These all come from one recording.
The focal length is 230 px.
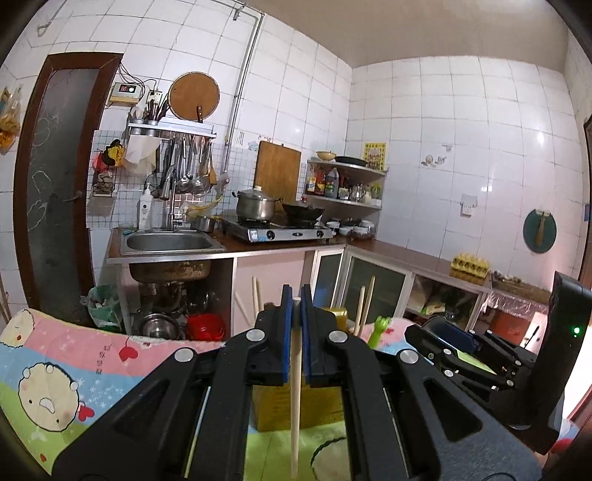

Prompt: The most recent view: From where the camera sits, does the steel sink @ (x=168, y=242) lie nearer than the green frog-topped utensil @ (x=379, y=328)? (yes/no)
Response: No.

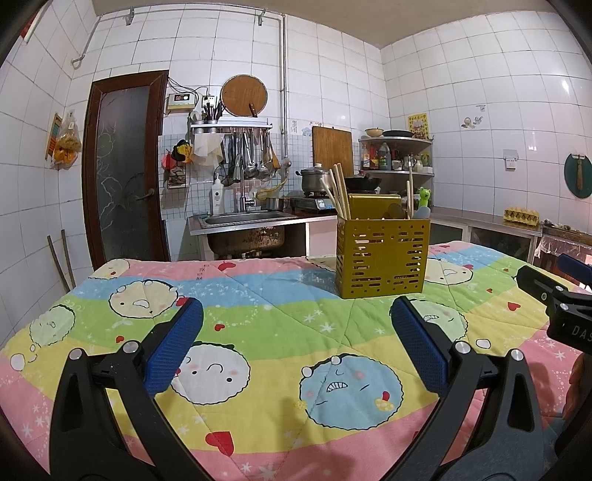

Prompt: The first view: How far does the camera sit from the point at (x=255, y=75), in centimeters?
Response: 146 cm.

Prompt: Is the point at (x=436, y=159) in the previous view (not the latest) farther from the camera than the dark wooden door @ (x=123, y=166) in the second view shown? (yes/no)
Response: Yes.

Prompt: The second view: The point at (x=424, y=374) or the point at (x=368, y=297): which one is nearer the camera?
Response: The point at (x=424, y=374).

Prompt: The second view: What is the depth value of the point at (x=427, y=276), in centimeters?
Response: 40 cm.

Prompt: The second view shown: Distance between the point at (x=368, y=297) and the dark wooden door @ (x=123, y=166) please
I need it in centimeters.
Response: 167 cm.

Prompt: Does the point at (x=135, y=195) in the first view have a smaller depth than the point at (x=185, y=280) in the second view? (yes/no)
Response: No.

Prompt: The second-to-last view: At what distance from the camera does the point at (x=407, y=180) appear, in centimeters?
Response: 186 cm.

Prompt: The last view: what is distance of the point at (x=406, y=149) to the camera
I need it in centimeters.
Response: 197 cm.

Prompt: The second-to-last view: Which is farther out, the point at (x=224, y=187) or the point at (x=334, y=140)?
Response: The point at (x=334, y=140).

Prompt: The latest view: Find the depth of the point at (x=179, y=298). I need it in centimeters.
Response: 34 cm.

